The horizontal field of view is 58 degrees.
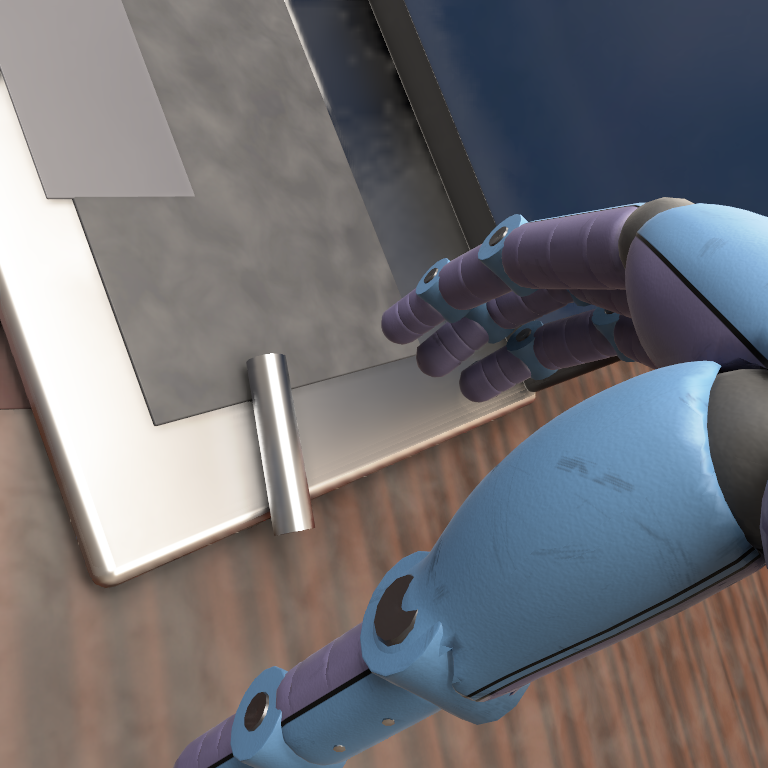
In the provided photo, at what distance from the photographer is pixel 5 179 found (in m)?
0.413

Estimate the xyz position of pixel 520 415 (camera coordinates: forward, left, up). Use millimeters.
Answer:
(737, -147, -34)

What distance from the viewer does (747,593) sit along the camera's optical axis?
0.971m

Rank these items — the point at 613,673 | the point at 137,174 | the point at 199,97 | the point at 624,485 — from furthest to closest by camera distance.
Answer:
the point at 613,673, the point at 199,97, the point at 137,174, the point at 624,485

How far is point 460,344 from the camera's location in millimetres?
222

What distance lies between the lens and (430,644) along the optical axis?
98 mm

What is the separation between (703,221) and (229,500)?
1.256 feet

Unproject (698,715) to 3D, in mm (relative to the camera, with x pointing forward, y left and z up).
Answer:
(785, -360, -380)

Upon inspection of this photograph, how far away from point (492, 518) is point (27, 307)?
382 millimetres

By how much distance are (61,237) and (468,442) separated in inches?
15.67

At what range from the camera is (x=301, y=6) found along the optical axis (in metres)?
0.665

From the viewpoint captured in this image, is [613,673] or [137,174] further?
[613,673]

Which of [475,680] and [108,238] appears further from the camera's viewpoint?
[108,238]

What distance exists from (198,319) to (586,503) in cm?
41.8

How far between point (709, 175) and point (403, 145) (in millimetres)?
298

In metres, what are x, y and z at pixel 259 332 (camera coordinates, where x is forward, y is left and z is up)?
(0.502, 0.091, 0.038)

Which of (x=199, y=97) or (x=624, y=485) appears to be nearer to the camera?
(x=624, y=485)

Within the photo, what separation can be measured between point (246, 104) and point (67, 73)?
0.481 feet

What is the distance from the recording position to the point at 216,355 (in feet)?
1.544

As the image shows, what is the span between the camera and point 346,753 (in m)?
0.118

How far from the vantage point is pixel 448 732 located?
537 mm

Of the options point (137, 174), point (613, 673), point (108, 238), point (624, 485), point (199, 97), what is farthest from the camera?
point (613, 673)

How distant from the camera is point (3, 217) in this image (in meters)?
0.405
